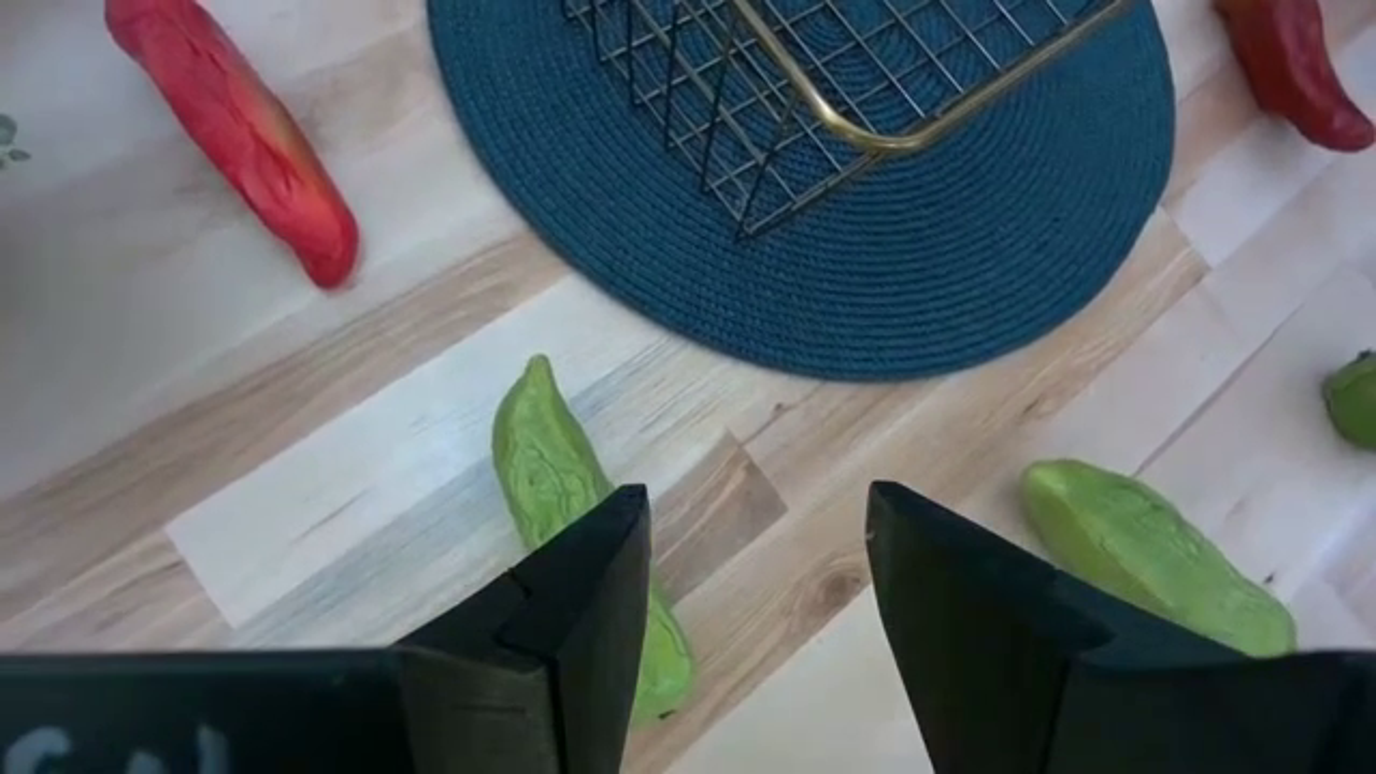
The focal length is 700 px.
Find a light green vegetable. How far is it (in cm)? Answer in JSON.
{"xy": [1121, 538], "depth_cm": 26.9}
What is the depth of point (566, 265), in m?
0.289
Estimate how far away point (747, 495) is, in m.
0.281
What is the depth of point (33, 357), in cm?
24.2
